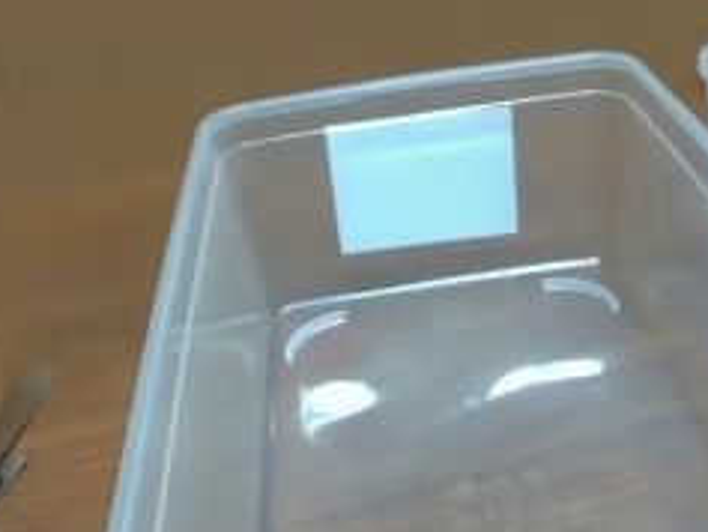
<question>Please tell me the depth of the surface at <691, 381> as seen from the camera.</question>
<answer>Its depth is about 0.364 meters.</answer>
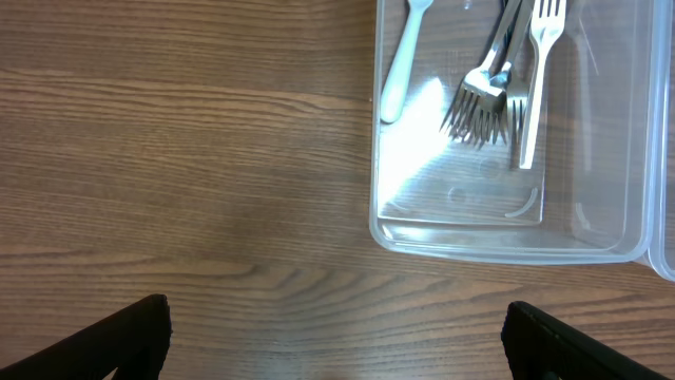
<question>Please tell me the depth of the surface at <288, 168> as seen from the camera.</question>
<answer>Its depth is about 0.316 meters.</answer>
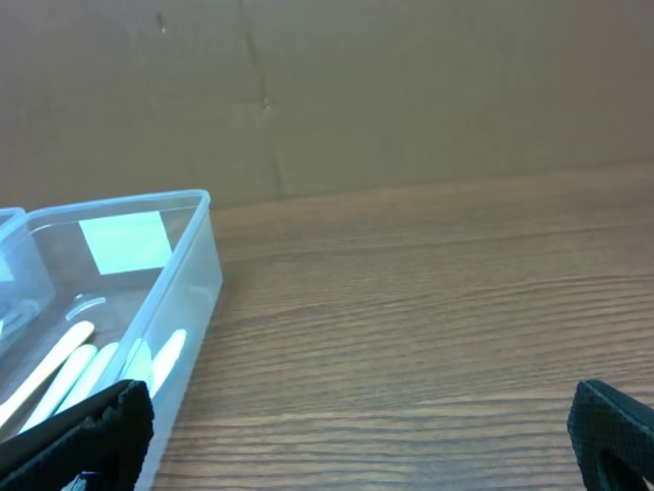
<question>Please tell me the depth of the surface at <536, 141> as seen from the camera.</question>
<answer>Its depth is about 0.578 meters.</answer>
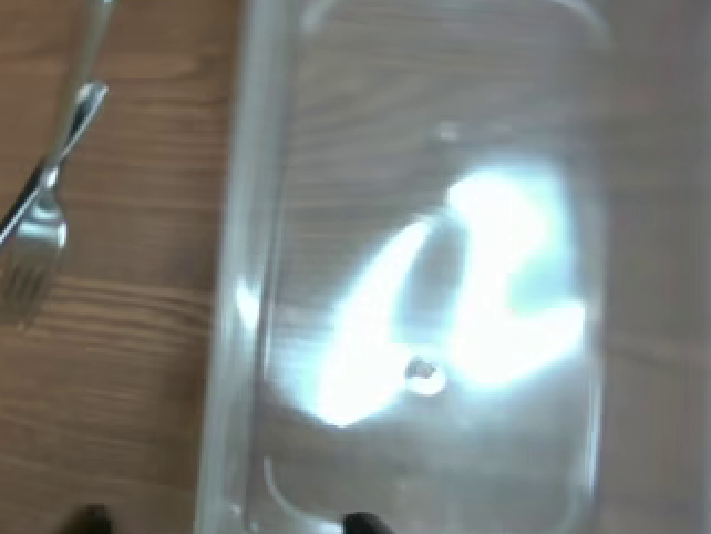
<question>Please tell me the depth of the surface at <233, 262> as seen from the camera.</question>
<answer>Its depth is about 0.355 meters.</answer>
